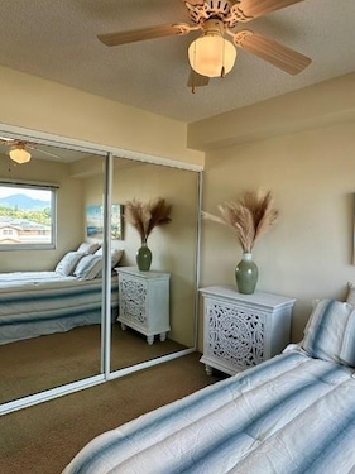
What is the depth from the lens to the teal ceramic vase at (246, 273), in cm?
303.1
